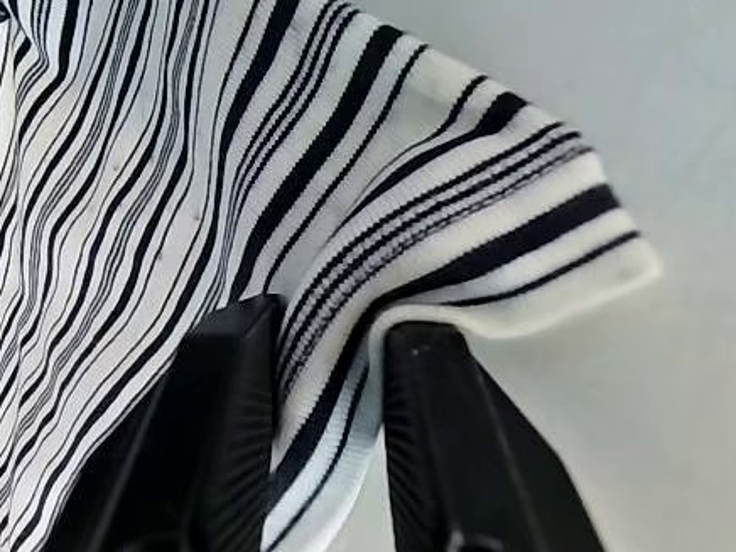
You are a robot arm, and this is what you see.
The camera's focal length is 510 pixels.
(1) Estimate the distance between the camera and point (32,4). (Unit: millimeters) Number only.
Solution: 172
(2) Estimate the distance between the camera and point (284,480). (Unit: millimeters) Number only.
Solution: 89
(3) Estimate the distance between the camera and point (696,117). (Unit: millimeters) Number only.
Solution: 79
(4) Estimate the distance between the camera and point (48,213). (Unit: millimeters) Number only.
Solution: 170
(5) Estimate the distance between the camera and point (613,365). (Unit: millimeters) Number only.
Solution: 82
(6) Estimate the distance between the camera and point (573,147). (Unit: millimeters) Number only.
Solution: 80
